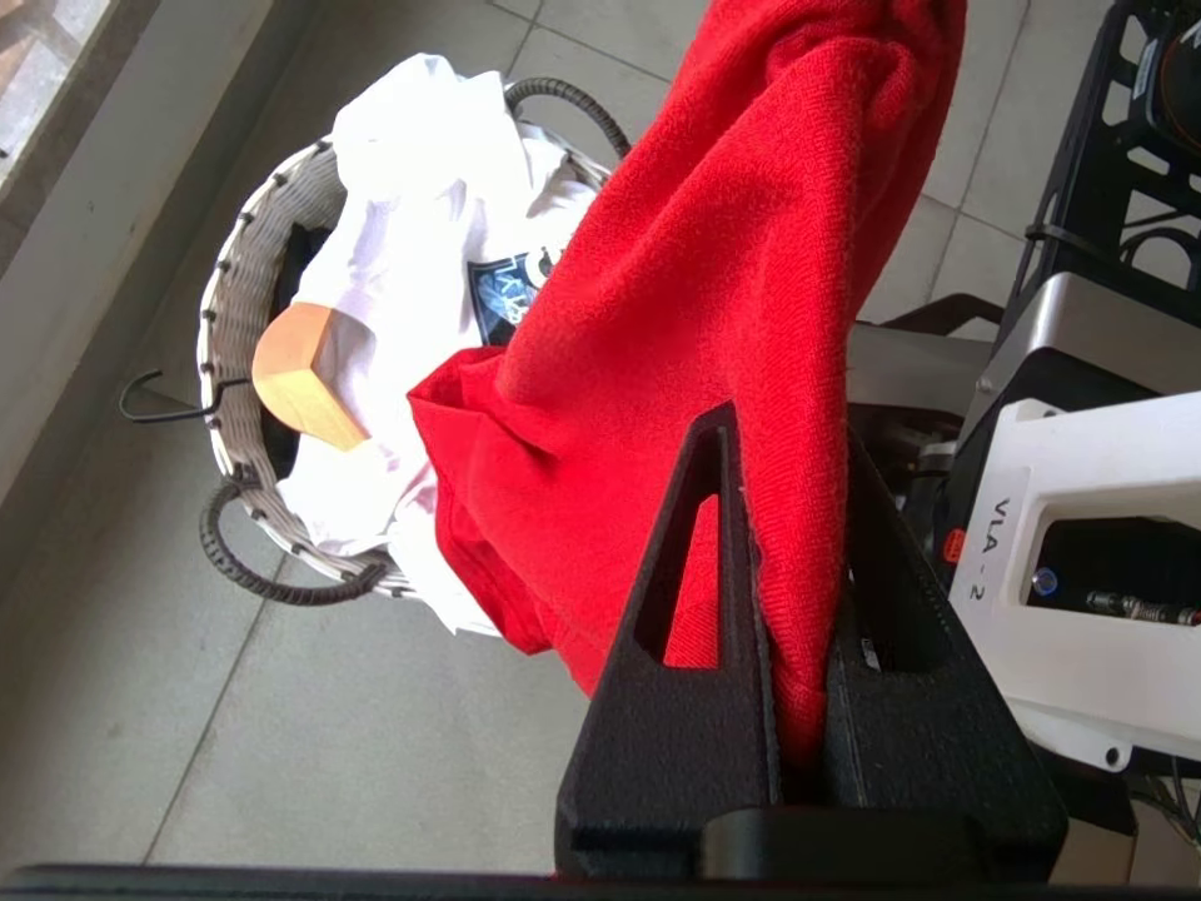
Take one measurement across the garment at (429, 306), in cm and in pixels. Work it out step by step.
Actual span ≈ 37.8 cm
Edge pixels: (374, 547), (484, 74)
Span in the image = √((484 - 374)² + (547 - 74)²) = 486 px
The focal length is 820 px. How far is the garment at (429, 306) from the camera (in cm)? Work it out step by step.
Distance from the camera = focal length · actual span / span in the image = 820 · 37.8 / 486 = 63.8 cm
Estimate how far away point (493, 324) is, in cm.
62.8
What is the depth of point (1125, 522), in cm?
50.1
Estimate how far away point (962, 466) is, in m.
0.534
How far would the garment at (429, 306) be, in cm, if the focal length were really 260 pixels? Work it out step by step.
Distance from the camera = focal length · actual span / span in the image = 260 · 37.8 / 486 = 20.2 cm
